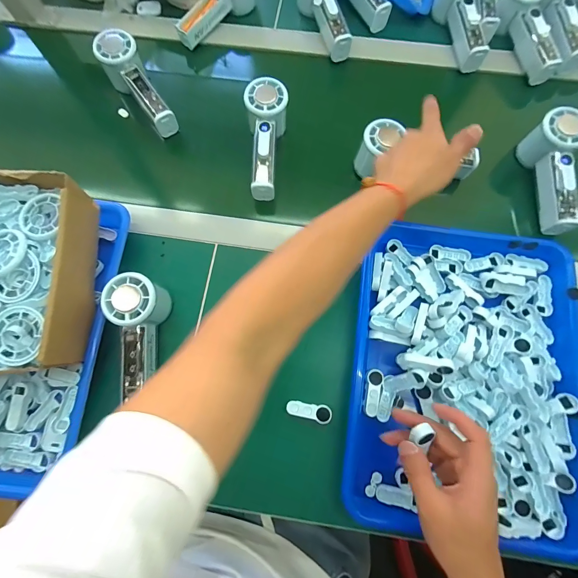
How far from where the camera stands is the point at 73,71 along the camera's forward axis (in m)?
0.64

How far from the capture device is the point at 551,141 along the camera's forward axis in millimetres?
392

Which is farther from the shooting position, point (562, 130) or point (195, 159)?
point (195, 159)

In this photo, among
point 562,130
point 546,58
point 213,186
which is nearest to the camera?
point 562,130

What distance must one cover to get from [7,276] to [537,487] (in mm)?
581

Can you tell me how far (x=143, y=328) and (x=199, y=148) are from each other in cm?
77.0

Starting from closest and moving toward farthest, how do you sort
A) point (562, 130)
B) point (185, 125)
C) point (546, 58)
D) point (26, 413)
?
point (26, 413) → point (562, 130) → point (546, 58) → point (185, 125)

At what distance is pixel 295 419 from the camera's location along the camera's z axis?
1.263 feet

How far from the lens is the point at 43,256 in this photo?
1.099 ft

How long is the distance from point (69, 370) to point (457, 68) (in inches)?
26.95

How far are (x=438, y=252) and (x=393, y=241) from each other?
5.9 cm

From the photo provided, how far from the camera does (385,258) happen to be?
39.0cm

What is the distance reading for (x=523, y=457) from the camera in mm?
324

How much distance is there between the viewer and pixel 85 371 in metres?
0.35

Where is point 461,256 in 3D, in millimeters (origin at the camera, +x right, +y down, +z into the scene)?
(218, -41, 394)

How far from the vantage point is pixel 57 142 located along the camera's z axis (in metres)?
0.92

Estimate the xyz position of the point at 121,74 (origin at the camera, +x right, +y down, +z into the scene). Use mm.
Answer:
(-236, -303, 442)

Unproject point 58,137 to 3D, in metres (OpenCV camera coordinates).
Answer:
(-0.668, -0.438, 0.907)

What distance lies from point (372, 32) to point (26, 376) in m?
0.68

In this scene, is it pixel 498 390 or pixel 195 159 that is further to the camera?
pixel 195 159

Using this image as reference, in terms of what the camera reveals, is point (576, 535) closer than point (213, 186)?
Yes

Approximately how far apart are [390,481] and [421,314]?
18.3 centimetres

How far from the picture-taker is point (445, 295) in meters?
0.38
